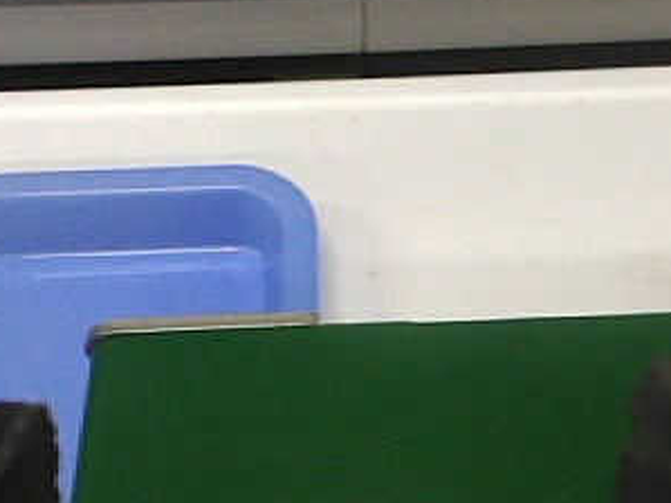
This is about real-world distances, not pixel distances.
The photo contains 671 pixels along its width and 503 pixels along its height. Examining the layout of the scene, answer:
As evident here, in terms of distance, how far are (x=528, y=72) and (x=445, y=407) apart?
0.236m

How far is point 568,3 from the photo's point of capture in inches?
19.75

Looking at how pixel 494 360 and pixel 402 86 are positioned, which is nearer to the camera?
pixel 494 360

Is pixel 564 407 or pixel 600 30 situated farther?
pixel 600 30

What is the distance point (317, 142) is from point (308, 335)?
163 millimetres

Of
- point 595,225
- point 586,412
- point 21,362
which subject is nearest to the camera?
point 586,412

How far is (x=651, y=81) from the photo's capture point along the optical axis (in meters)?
0.532

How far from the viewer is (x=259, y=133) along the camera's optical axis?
1.721 ft

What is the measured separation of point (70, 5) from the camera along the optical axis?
50.2cm

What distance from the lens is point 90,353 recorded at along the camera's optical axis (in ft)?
1.261

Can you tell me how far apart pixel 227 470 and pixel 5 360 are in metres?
0.145

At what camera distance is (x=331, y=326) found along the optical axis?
0.380 meters

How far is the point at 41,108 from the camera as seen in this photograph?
539 mm

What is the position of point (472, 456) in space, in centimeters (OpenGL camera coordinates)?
(4.3, -6.5, -35.1)

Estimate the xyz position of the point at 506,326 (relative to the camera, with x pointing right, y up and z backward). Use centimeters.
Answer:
(5.8, -2.6, -37.6)

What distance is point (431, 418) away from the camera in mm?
359

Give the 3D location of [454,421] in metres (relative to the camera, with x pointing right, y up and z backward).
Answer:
(0.039, -0.055, -0.358)

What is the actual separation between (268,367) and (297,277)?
0.247 feet

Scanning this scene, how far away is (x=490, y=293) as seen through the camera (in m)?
0.465

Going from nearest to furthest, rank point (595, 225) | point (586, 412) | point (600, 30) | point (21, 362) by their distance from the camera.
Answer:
point (586, 412) < point (21, 362) < point (595, 225) < point (600, 30)

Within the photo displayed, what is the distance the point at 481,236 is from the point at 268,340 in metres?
0.141

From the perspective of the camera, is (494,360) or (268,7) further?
(268,7)

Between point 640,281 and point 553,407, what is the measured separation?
0.125m
